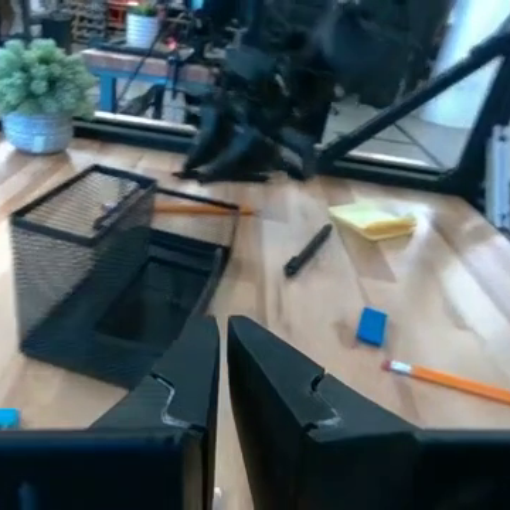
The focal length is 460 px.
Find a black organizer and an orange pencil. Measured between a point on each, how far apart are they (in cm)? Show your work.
Black organizer: pixel (118, 267), depth ≈ 30.7 cm
Orange pencil: pixel (502, 395), depth ≈ 32.7 cm
Difference across the image ≈ 28.8 cm
Depth difference = 32.7 − 30.7 = 2.0 cm
Total distance = √(difference across the image² + depth difference²) = √(28.8² + 2.0²) = 28.9 cm
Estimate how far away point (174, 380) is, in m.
0.07
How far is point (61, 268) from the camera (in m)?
0.27
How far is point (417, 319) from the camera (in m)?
0.40
